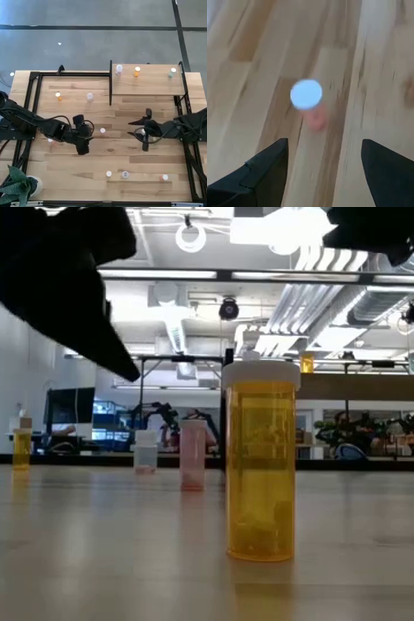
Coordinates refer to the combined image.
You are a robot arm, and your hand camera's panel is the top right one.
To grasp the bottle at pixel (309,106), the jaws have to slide left.
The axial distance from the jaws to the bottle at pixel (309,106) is 5.5 cm.
